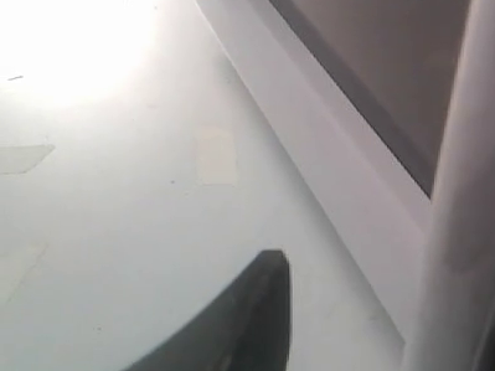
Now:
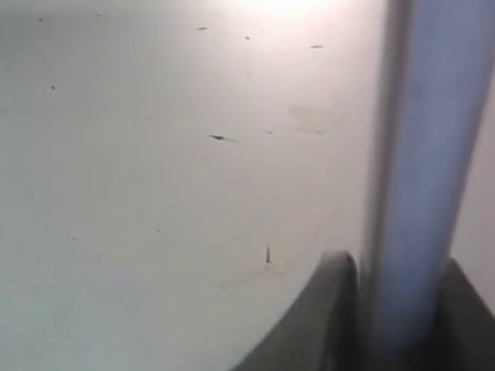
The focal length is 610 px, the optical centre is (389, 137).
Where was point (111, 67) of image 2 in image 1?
out of view
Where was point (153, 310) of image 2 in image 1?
out of view
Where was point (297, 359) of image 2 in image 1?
on the gripper
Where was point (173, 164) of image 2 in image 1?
out of view
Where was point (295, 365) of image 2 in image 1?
on the gripper
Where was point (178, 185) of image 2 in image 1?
out of view
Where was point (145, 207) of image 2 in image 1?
out of view
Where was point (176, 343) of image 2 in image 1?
out of view
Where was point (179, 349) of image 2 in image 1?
out of view
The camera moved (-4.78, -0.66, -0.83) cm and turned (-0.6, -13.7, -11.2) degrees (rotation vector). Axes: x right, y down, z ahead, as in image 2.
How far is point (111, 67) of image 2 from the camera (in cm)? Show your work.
Same point in image 1: out of view, so can't triangulate
Depth ~ 33.6 cm
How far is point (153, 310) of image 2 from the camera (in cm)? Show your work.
Same point in image 1: out of view, so can't triangulate
Depth ~ 22.4 cm
